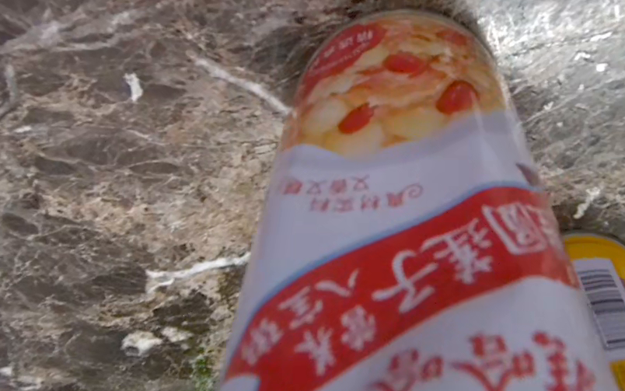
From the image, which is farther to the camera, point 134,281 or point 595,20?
point 134,281

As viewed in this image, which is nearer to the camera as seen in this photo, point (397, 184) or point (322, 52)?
point (397, 184)

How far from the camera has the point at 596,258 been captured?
0.560 ft

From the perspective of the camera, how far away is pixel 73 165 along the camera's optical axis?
18.1cm

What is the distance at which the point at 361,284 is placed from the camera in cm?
7.6

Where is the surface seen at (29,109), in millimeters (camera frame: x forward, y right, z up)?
(170, -78, 25)

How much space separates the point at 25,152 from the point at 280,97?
3.10 inches

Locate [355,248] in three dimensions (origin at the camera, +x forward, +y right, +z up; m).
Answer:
(0.080, 0.007, -0.007)

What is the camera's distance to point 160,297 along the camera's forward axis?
0.218m

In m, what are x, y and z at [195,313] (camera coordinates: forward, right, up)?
(0.222, -0.041, -0.041)

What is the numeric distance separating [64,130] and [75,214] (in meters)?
0.032

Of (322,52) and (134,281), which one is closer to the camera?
(322,52)

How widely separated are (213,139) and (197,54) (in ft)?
0.088

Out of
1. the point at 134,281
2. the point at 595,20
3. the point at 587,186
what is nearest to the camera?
the point at 595,20

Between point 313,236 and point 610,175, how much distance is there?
129 mm

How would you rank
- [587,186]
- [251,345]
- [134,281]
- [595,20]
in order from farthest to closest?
[134,281], [587,186], [595,20], [251,345]

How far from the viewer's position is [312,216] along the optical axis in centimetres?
9.0

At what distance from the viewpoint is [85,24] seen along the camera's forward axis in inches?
5.96

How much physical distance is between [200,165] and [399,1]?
0.265 feet

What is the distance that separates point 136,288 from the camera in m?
0.215

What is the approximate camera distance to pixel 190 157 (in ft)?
0.577

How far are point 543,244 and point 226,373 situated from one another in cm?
5.1

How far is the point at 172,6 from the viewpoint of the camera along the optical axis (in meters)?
0.145
